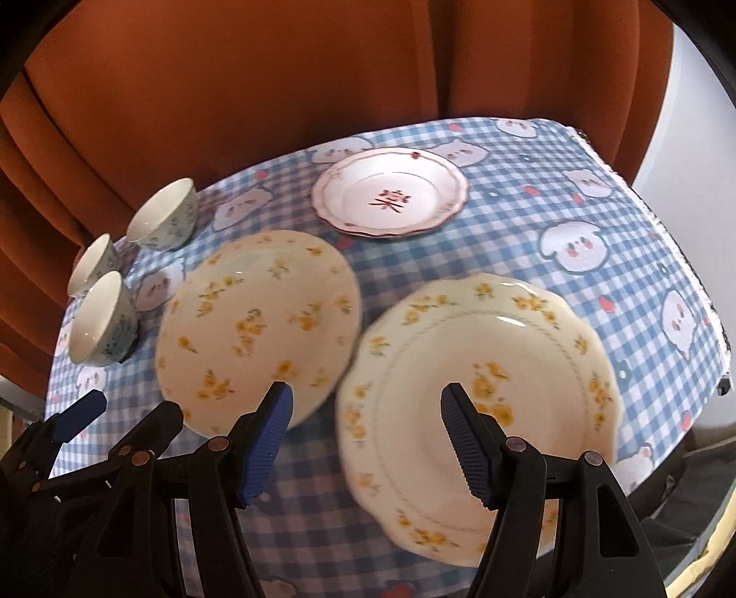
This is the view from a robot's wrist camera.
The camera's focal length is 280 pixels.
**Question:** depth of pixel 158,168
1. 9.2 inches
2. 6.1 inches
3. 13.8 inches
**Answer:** 3.

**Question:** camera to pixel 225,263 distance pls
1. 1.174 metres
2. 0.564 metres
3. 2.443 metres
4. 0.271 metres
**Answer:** 4.

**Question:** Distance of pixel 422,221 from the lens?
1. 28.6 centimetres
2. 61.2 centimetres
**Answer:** 1.

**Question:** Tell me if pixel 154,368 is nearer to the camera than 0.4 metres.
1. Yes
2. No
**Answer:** 1.

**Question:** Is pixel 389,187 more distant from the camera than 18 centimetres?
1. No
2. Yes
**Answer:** 2.

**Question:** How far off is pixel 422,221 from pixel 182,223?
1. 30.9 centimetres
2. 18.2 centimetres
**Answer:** 1.

